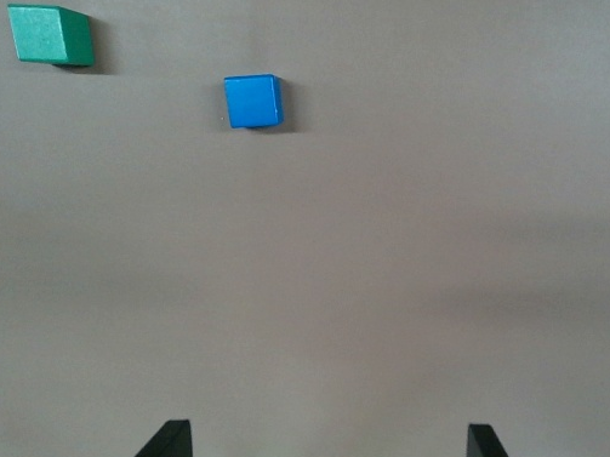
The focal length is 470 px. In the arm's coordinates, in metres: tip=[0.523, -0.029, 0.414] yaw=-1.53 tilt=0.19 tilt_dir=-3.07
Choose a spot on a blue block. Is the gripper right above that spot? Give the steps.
Blue block: at (254, 97)
Spot straight below the gripper: (350, 208)
Offset right in the image ≈ -0.095 m
Offset up in the image ≈ 0.125 m
Image right, in the arm's axes = (cos(yaw), sin(yaw)) = (cos(-1.53), sin(-1.53)) = (0.041, -0.999)
Image up, in the arm's axes = (-sin(yaw), cos(yaw)) = (0.999, 0.041)
Move = offset right × image right + offset up × image up = -0.095 × (0.041, -0.999) + 0.125 × (0.999, 0.041) = (0.121, 0.100) m
Target = tip + move = (0.523, -0.029) + (0.121, 0.100) = (0.644, 0.071) m
Length of the move = √(0.121² + 0.100²) = 0.157 m
Lined up (within 0.02 m)? 0.157 ≥ 0.02, so no
